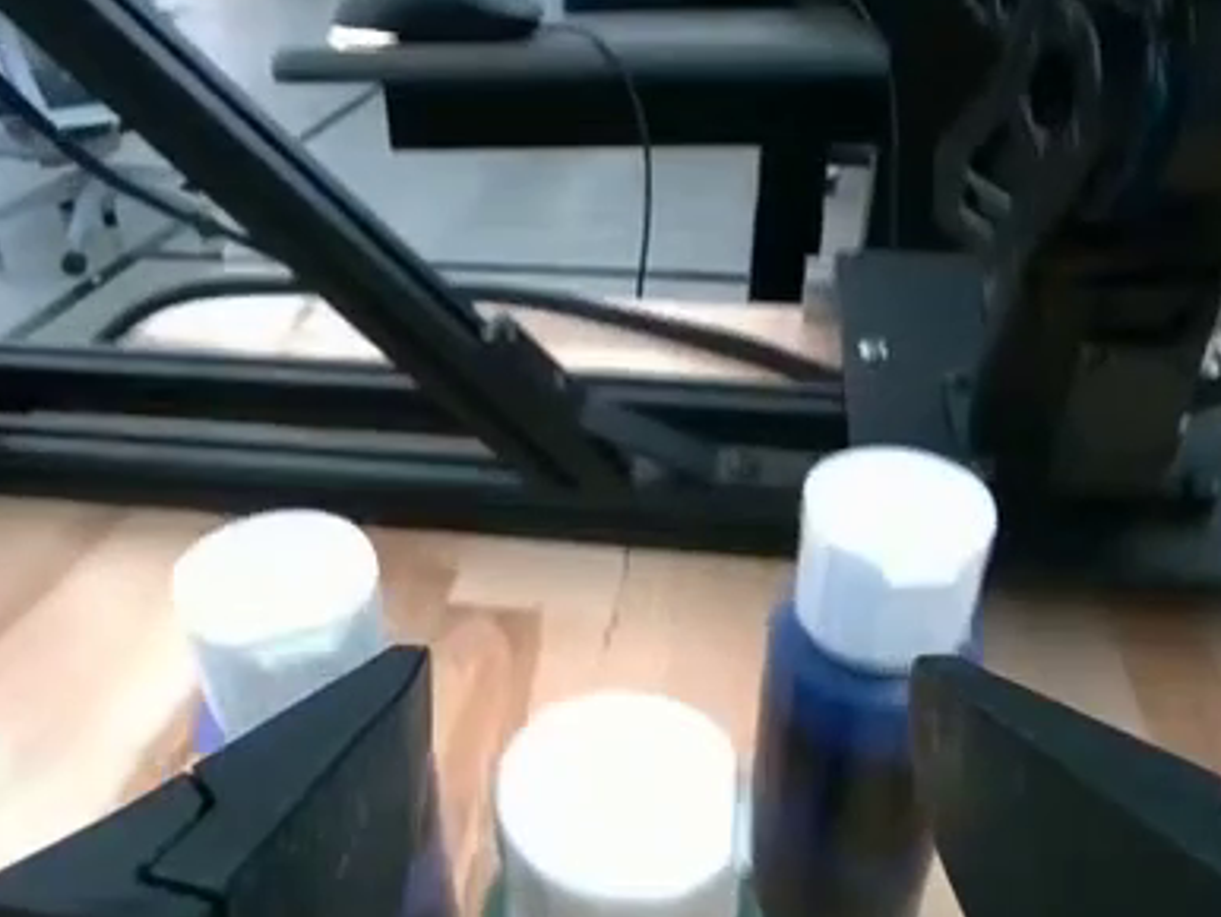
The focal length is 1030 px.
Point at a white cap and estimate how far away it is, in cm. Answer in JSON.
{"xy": [618, 776], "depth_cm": 10.8}
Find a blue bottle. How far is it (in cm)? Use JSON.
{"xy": [877, 611], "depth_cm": 14.5}
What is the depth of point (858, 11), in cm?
61.4
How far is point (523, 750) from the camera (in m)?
0.111
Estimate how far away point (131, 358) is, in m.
0.375
